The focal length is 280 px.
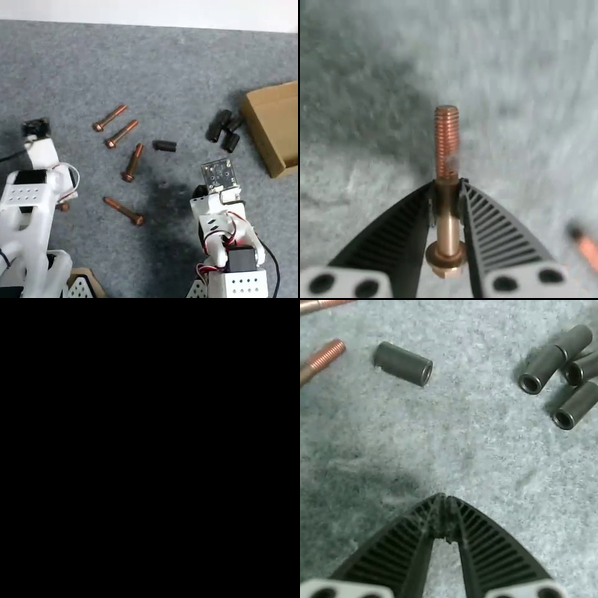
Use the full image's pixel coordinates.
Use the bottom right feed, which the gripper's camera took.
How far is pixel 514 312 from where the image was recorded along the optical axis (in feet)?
0.734

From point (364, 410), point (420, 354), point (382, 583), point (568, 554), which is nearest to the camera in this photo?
point (382, 583)

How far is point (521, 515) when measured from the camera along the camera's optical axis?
160 millimetres

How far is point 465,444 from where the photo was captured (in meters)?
0.173

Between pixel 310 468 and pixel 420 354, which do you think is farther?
pixel 420 354

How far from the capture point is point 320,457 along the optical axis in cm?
16.4

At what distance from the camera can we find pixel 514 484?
0.166 meters

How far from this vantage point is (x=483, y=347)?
206 millimetres

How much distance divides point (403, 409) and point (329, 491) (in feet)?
0.212

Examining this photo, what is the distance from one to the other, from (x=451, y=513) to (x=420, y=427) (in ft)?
0.247

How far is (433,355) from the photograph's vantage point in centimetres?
19.9

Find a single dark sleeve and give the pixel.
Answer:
(403, 364)

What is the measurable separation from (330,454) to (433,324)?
0.120 m

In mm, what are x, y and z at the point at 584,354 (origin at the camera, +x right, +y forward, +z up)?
(105, 211, 73)

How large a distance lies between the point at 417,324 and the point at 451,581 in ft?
0.570

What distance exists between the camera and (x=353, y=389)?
0.182 m

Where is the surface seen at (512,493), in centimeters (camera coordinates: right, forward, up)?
(3.8, 16.4, -2.6)

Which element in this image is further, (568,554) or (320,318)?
(320,318)
